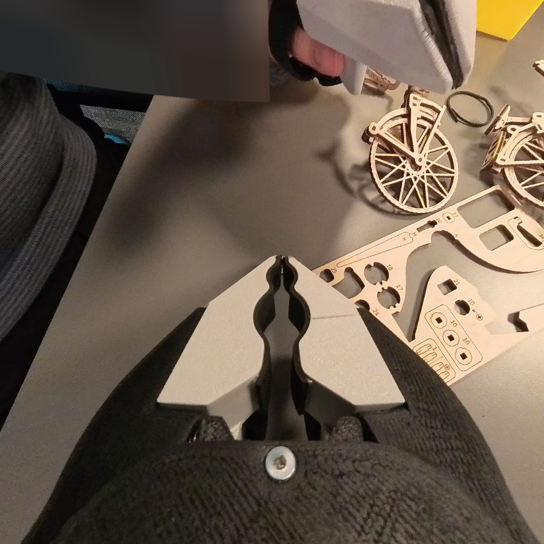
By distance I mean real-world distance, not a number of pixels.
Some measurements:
What is the Euclidean distance between pixel [295, 237] and pixel [342, 266]?
Approximately 36 millimeters
What is the Euclidean distance between pixel [454, 338] and pixel [539, 357]?
Approximately 51 millimeters
What is the Euclidean distance between pixel [483, 406] and pixel [40, 378]?
Approximately 234 millimeters
How far into the scene is pixel [63, 285], counting from the camera?
Approximately 218 millimeters
Need depth of pixel [40, 378] from the camera.
Approximately 138 millimeters
